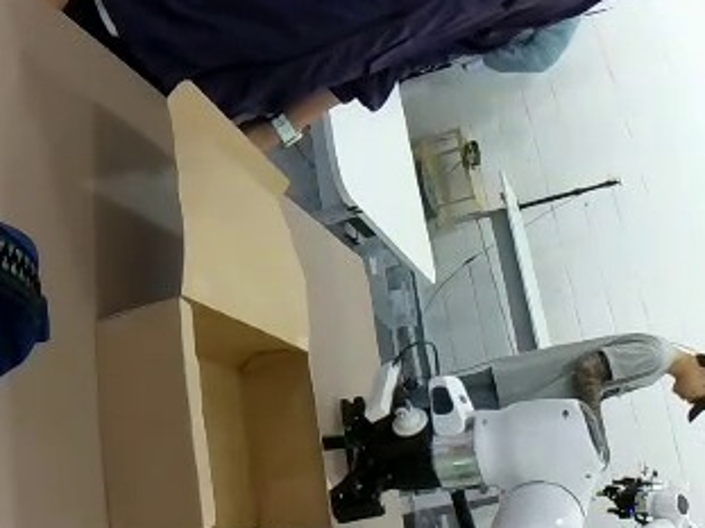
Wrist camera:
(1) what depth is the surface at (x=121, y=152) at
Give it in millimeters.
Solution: 746
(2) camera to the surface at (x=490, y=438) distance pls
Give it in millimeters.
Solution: 861
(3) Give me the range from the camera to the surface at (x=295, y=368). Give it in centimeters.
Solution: 83.3
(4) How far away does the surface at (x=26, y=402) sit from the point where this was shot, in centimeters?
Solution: 54.1
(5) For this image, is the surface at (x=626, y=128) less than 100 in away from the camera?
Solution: No
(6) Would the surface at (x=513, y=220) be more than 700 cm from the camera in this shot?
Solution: No
